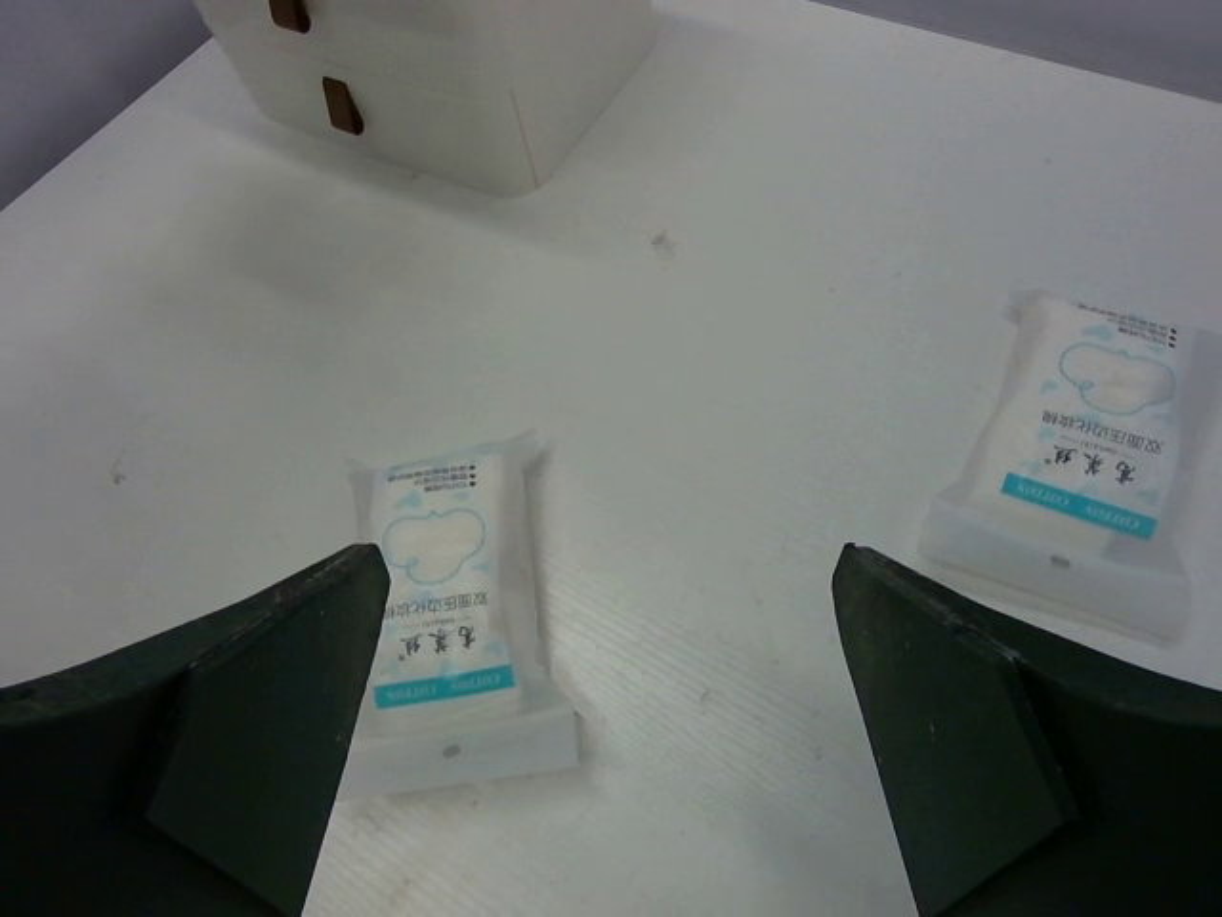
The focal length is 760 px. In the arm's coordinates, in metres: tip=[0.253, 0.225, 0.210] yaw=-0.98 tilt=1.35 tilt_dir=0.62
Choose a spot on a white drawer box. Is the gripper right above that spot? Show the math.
White drawer box: pixel (478, 94)
Where the gripper would land: (672, 728)
Error right in the image ≈ -0.094 m
Error up in the image ≈ 0.338 m
Image right, in the arm's axes = (cos(yaw), sin(yaw)) = (cos(-0.98), sin(-0.98)) = (0.557, -0.830)
Image up, in the arm's axes = (-sin(yaw), cos(yaw)) = (0.830, 0.557)
Move = error right × image right + error up × image up = -0.094 × (0.557, -0.830) + 0.338 × (0.830, 0.557) = (0.228, 0.266) m
Goal = tip + move = (0.253, 0.225) + (0.228, 0.266) = (0.481, 0.491) m
Distance to move = √(0.228² + 0.266²) = 0.350 m
Lined up (within 0.02 m)? 0.350 ≥ 0.02, so no
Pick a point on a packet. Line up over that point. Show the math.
Packet: pixel (1058, 507)
Where the gripper would land: (672, 728)
Error right in the image ≈ 0.173 m
Error up in the image ≈ 0.082 m
Image right, in the arm's axes = (cos(yaw), sin(yaw)) = (cos(-0.98), sin(-0.98)) = (0.557, -0.830)
Image up, in the arm's axes = (-sin(yaw), cos(yaw)) = (0.830, 0.557)
Move = error right × image right + error up × image up = 0.173 × (0.557, -0.830) + 0.082 × (0.830, 0.557) = (0.164, -0.098) m
Goal = tip + move = (0.253, 0.225) + (0.164, -0.098) = (0.417, 0.127) m
Distance to move = √(0.164² + (-0.098)²) = 0.191 m
Lined up already (within 0.02 m)? 0.191 ≥ 0.02, so no
